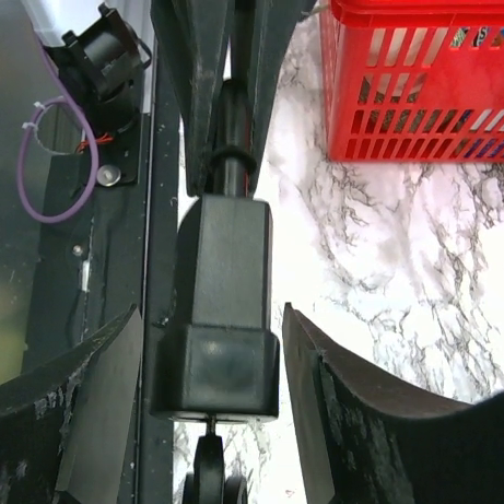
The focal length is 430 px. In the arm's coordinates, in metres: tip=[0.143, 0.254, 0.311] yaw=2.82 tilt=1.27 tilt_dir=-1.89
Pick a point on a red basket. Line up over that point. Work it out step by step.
Red basket: pixel (457, 81)
Going straight down, the gripper lands at: (210, 321)
Offset right in the image ≈ 0.205 m
Offset up in the image ≈ 0.248 m
Image right, in the arm's axes = (cos(yaw), sin(yaw)) = (cos(2.82), sin(2.82)) = (-0.949, 0.316)
Image up, in the arm's axes = (-sin(yaw), cos(yaw)) = (-0.316, -0.949)
Move = offset right · image right + offset up · image up = 0.205 · (-0.949, 0.316) + 0.248 · (-0.316, -0.949) = (-0.273, -0.171) m
Target = tip + move = (0.143, 0.254) + (-0.273, -0.171) = (-0.130, 0.083) m
Distance to move = √((-0.273)² + (-0.171)²) = 0.322 m
Lined up before moving (within 0.02 m)? 0.322 ≥ 0.02, so no
